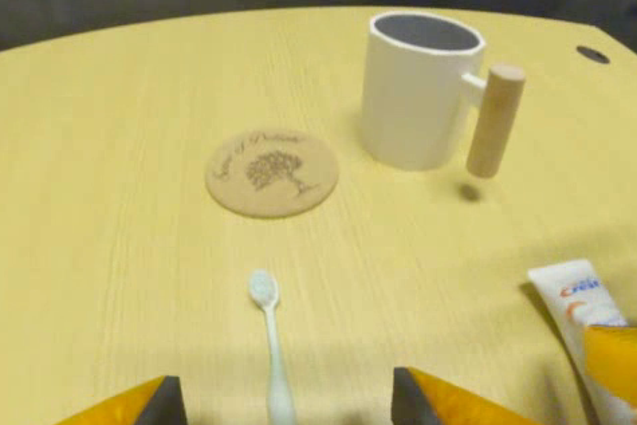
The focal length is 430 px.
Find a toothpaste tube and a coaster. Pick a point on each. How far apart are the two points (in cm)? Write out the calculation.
Toothpaste tube: at (570, 288), depth ≈ 20.6 cm
Coaster: at (271, 170), depth ≈ 31.3 cm
Difference in the image plane ≈ 19.5 cm
Depth difference = 31.3 - 20.6 = 10.7 cm
Straight-line distance = √(difference in the image plane² + depth difference²) = √(19.5² + 10.7²) = 22.2 cm
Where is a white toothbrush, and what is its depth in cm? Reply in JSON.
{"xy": [266, 291], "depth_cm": 23.5}
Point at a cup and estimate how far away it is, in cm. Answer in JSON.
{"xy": [402, 47], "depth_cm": 25.1}
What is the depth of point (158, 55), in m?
0.477
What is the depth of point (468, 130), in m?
0.334
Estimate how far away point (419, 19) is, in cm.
29.8
